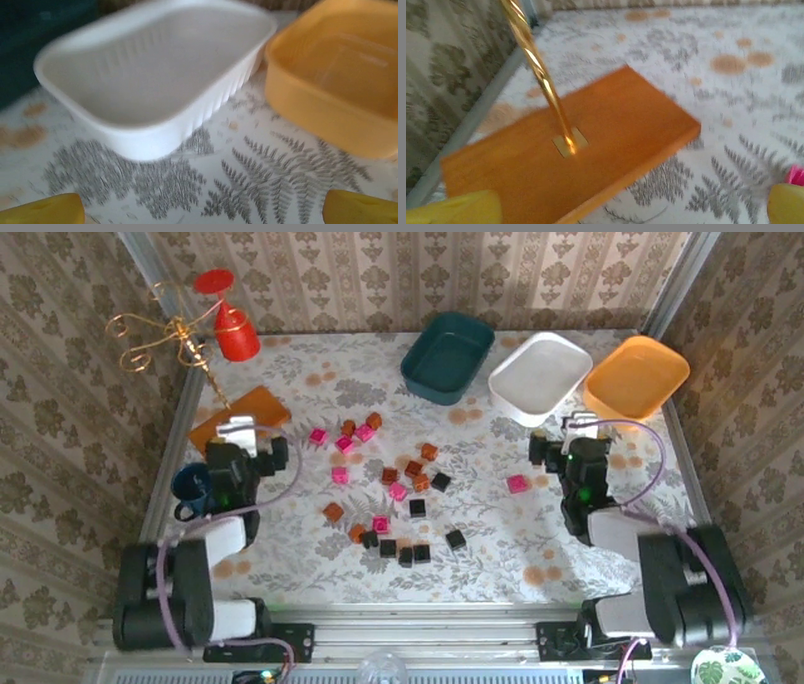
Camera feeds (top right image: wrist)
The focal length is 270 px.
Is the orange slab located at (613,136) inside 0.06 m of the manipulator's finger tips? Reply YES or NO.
NO.
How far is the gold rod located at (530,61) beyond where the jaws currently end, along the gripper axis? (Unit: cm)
About 11.1 cm along the axis.
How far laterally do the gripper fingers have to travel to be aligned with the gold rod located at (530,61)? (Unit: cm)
Maybe 7.0 cm left.
